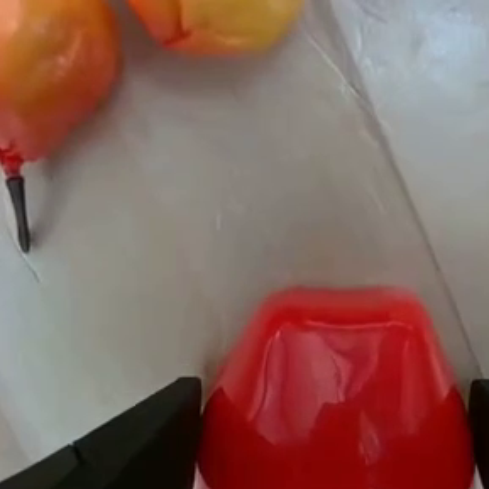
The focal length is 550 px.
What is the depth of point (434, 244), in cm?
10.4
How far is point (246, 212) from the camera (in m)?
0.104
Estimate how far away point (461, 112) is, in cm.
9.8
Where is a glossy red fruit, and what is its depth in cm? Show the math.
Pixel: (335, 459)
Edge pixels: (202, 445), (471, 445)
Apparent size = 471 - 202 = 269 px
True size ≈ 4.8 cm
Distance = focal length * true size / apparent size = 550 * 4.8 / 269 = 9.8 cm
